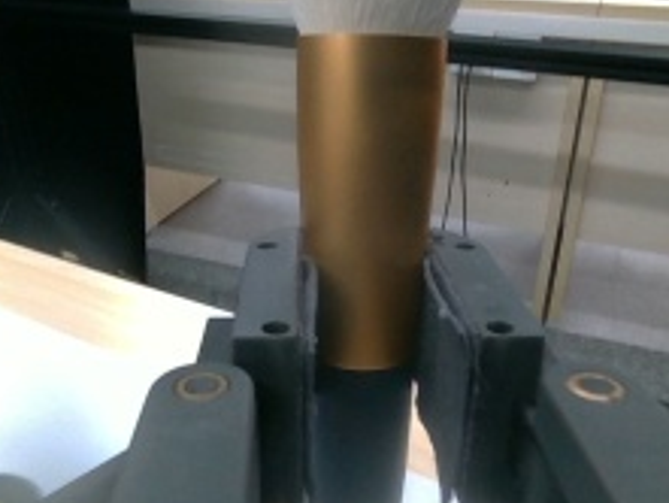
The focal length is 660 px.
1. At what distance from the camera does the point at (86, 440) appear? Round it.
Around 38 cm
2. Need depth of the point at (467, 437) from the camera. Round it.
Around 8 cm
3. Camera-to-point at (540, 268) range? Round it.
Around 151 cm
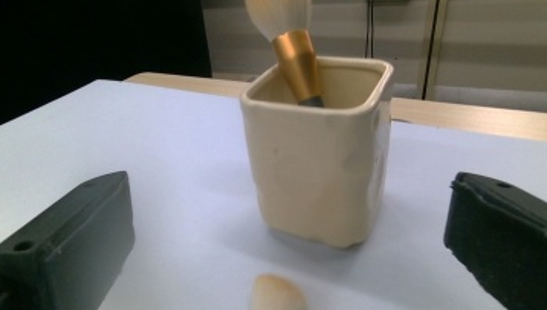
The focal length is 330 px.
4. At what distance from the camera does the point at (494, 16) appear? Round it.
Around 119 cm
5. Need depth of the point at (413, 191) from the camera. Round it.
Around 28 cm
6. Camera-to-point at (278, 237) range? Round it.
Around 25 cm
